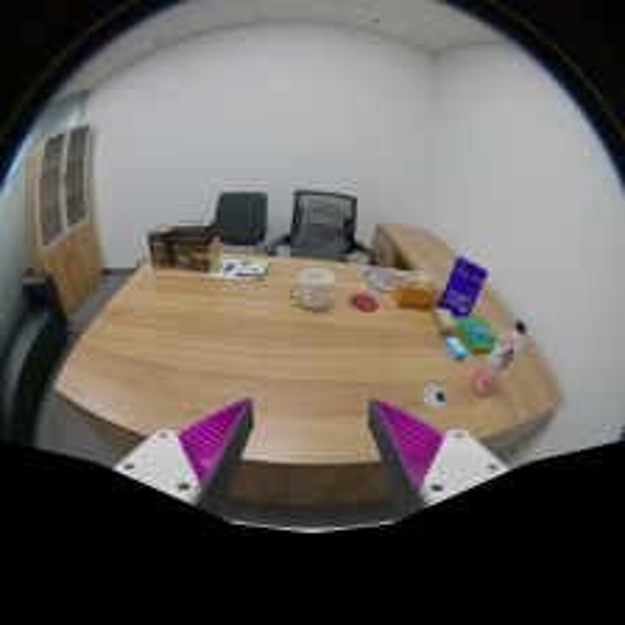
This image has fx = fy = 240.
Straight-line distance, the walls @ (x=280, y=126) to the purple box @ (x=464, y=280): 1669 mm.
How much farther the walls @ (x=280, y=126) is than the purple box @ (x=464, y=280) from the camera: 746 mm.
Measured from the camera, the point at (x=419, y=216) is 1804 mm away.
